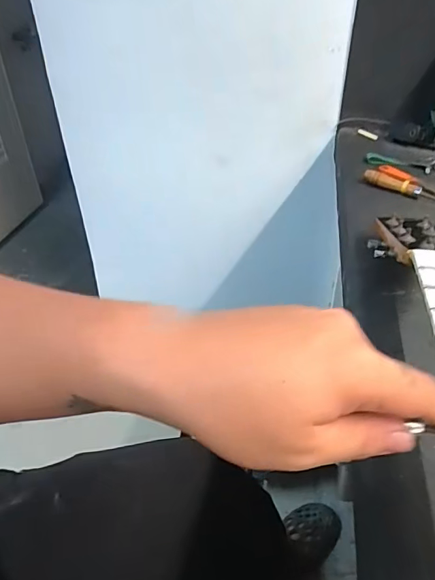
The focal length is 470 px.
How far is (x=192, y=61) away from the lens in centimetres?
150.3

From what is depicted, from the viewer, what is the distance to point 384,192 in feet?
2.386

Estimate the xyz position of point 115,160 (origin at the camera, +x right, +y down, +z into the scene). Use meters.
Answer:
(-0.367, -0.483, 1.913)

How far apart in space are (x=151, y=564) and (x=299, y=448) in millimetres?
396

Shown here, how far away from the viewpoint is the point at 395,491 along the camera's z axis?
33.7 cm

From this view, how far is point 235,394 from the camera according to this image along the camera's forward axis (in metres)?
0.201

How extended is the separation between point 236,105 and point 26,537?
140.5 centimetres

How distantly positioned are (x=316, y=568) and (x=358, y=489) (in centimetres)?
67.9

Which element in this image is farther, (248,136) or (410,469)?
(248,136)

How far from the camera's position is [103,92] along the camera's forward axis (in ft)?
5.566

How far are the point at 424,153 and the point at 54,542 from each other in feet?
2.827

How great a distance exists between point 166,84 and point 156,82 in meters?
0.034

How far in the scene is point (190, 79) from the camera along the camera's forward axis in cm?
155.1

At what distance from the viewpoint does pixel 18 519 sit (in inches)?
19.73

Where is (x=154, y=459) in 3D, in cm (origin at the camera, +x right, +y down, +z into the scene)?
(-7.6, 22.7, 60.9)

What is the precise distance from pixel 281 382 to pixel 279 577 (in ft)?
2.909

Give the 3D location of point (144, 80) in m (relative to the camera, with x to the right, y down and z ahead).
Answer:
(-0.210, -0.655, 1.598)

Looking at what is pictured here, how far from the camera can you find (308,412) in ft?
0.647

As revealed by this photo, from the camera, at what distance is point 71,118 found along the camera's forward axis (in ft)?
5.899
